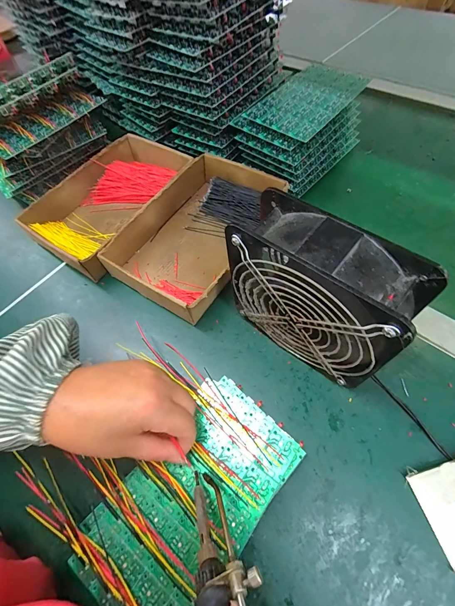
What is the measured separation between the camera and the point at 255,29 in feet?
1.30

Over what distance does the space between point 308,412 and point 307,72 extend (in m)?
0.49

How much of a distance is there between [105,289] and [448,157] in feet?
1.89

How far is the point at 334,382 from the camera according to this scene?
0.30 meters

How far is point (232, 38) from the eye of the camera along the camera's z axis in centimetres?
37.5

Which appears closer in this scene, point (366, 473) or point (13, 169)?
point (366, 473)

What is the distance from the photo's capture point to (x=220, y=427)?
10.43 inches

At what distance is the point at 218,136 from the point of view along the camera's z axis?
0.45 m

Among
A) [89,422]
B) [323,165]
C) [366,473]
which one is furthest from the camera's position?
[323,165]

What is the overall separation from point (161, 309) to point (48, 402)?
18.0 cm

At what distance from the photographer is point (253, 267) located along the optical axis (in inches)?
9.19

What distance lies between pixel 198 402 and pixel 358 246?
0.20 metres

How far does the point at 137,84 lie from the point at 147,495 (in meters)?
0.56

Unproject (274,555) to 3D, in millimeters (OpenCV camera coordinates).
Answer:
(39, 207, 238)

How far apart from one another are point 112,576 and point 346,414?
9.25 inches

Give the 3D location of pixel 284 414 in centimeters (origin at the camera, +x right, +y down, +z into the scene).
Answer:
(5.7, 11.1, 28.9)

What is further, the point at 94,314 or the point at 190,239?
the point at 190,239

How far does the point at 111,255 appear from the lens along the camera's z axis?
0.37m

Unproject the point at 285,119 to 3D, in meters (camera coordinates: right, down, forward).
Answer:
(0.079, -0.248, 0.394)

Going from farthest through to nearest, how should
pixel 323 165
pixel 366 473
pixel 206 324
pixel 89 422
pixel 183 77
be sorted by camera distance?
pixel 323 165, pixel 183 77, pixel 206 324, pixel 366 473, pixel 89 422

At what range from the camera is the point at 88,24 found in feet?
1.46

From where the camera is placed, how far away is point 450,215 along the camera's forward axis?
41.2cm

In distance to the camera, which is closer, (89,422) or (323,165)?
(89,422)
